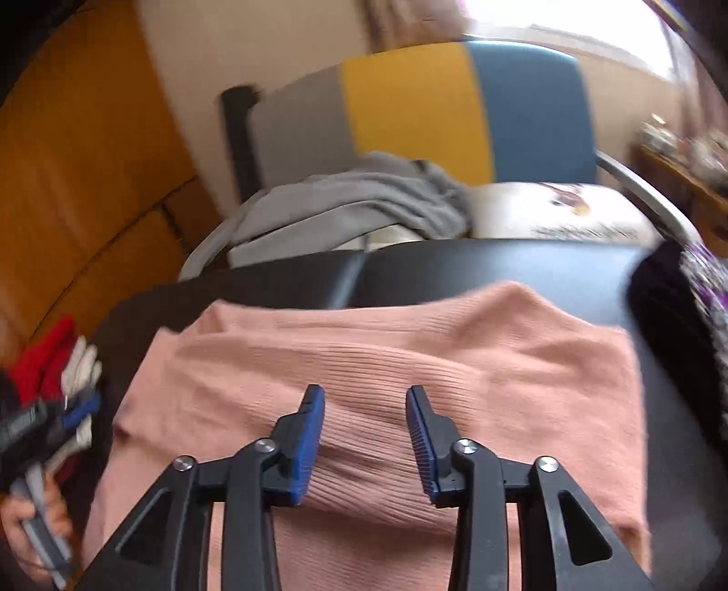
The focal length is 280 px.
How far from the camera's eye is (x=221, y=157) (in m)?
1.11

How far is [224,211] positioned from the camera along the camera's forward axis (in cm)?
134.0

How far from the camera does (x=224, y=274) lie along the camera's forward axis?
0.46 m

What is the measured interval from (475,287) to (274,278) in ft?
0.90

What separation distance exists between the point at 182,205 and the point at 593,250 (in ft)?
4.94

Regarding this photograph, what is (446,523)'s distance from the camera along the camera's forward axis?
12.8 centimetres

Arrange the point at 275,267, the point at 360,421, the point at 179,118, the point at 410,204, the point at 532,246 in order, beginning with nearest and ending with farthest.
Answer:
the point at 360,421 → the point at 532,246 → the point at 275,267 → the point at 410,204 → the point at 179,118

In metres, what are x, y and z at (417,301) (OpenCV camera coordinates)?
(0.057, -0.015, 0.291)

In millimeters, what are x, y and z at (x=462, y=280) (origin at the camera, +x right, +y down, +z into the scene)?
(107, -38, 291)

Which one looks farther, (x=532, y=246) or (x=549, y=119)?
(x=549, y=119)

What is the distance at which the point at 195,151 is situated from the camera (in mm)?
1086

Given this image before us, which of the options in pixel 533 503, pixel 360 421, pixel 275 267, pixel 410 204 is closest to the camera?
pixel 533 503

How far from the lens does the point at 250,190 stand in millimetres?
974

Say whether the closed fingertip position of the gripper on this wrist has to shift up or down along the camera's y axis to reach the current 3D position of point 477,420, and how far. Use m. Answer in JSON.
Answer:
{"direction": "down", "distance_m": 0.034}

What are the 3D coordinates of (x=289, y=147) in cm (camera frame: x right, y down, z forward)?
(-25.0, -56.7, 80.7)

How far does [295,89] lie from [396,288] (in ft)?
2.67

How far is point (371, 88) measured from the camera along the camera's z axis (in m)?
0.61

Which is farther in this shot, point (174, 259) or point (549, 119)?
point (174, 259)

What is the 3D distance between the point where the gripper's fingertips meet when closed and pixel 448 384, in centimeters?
7.8

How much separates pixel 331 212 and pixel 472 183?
0.42 metres

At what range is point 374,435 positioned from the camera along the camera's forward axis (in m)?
0.17

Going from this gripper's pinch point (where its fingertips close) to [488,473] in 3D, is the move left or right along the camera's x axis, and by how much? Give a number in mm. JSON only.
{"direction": "right", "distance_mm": 34}

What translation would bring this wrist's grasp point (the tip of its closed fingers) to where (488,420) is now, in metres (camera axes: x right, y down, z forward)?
(0.085, 0.035, 0.042)

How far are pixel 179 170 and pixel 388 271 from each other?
4.463 ft

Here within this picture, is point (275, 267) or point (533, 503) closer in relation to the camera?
point (533, 503)

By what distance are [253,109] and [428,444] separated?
43.08 inches

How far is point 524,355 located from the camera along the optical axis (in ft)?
0.66
